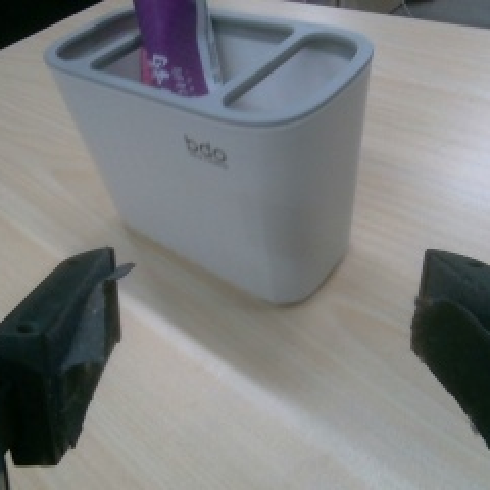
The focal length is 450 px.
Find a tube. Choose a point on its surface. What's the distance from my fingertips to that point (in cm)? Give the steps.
Where the fingertips would meet: pixel (260, 270), depth ≈ 11.2 cm
Tube: pixel (172, 47), depth ≈ 20.7 cm
Forward = object depth - fingertip depth = 20.7 - 11.2 = 9.5 cm
Right of the fingertips ≈ -3.4 cm
Down from the fingertips ≈ -9.9 cm
Distance = √(forward² + right² + down²) = √(9.5² + (-3.4)² + (-9.9)²) = 14.1 cm
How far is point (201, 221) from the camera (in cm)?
21.6
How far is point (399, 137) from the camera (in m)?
0.32
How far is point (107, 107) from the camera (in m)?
0.20
